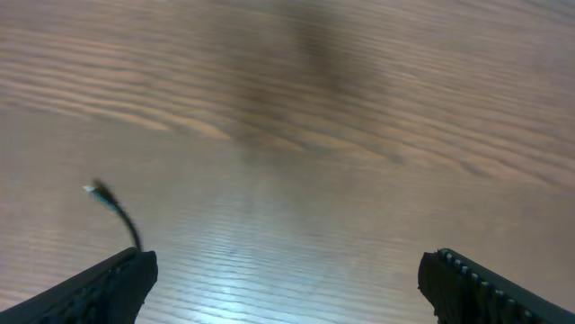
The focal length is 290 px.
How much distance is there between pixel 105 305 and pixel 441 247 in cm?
30.7

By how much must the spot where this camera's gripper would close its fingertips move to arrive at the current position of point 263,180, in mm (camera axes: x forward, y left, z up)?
(196, 25, 16)

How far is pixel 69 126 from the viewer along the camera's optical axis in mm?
282

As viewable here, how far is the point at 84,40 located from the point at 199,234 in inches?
8.96

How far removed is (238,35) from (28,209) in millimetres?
264

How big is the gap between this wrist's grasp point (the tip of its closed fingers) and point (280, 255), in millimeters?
198

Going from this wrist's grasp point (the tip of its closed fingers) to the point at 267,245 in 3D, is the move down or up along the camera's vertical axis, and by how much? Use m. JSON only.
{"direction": "down", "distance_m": 0.047}

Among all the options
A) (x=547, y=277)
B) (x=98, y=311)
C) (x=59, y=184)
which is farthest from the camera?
(x=547, y=277)

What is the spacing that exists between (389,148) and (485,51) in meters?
0.16

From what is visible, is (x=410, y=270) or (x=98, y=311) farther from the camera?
(x=410, y=270)

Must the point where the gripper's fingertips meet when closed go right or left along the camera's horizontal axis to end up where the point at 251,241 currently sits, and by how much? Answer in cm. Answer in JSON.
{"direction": "left", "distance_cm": 3.7}

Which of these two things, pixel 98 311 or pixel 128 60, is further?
pixel 128 60

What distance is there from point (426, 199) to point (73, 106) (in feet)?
1.21

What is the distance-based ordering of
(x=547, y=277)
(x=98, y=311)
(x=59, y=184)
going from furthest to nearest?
1. (x=547, y=277)
2. (x=59, y=184)
3. (x=98, y=311)

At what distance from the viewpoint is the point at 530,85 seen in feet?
1.07

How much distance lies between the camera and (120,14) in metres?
0.30

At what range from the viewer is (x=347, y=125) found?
0.30m

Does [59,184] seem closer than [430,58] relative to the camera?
Yes

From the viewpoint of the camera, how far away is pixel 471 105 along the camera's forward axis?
1.039 feet

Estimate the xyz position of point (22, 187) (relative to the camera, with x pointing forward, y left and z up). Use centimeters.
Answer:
(27.3, 25.4, -2.4)

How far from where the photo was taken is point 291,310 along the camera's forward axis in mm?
280

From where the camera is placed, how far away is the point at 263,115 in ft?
0.98

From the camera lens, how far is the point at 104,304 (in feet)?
0.23

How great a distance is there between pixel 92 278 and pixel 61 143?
28.0cm

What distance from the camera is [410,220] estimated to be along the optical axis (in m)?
0.30

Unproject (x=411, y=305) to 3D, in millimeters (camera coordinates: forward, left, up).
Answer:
(289, -121, -143)

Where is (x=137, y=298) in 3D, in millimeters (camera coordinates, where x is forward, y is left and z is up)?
(86, 46, -41)
